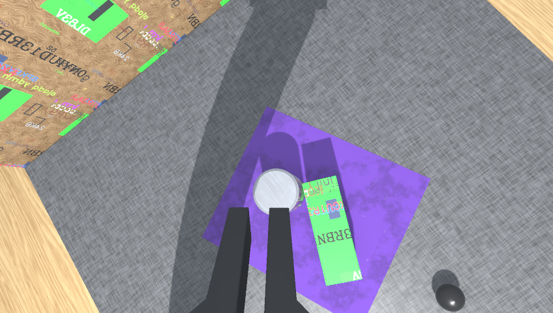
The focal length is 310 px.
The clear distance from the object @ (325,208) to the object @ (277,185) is 6 mm.
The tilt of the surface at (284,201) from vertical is 90°.
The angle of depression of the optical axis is 77°.
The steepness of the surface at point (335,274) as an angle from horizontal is 0°.
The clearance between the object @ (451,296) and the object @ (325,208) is 128 mm.
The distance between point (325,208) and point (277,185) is 82 mm.
